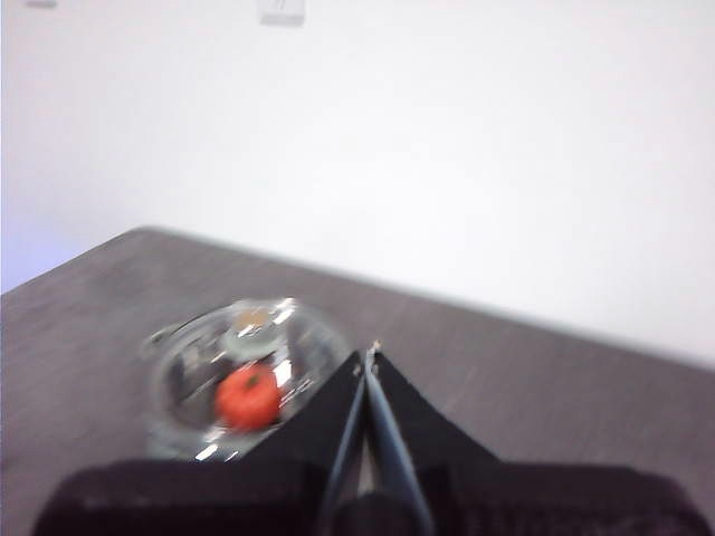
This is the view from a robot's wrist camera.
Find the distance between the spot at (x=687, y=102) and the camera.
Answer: 0.671 meters
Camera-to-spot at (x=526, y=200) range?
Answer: 0.822 meters
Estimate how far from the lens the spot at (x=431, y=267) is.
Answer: 0.954 meters
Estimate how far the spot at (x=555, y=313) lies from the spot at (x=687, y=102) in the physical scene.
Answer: 0.390 meters
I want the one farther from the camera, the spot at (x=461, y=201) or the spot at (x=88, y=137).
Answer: The spot at (x=88, y=137)
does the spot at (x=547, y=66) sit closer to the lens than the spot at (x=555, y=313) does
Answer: Yes
